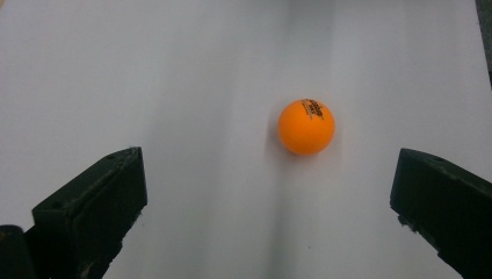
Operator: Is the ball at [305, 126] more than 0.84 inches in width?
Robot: yes
